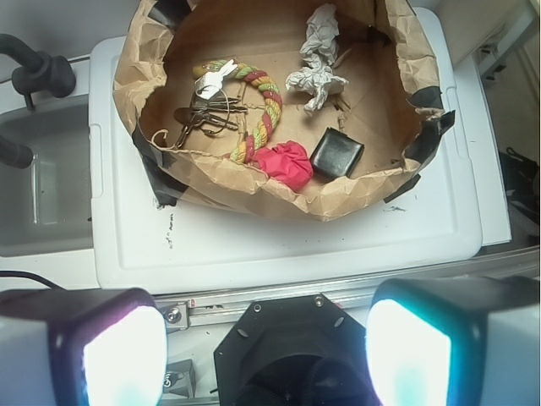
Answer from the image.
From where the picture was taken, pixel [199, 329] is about 11 inches away.
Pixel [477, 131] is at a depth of 12 inches.
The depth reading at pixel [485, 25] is 9 inches.
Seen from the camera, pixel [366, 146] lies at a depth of 12 inches.
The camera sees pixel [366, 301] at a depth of 11 inches.
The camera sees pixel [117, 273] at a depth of 11 inches.
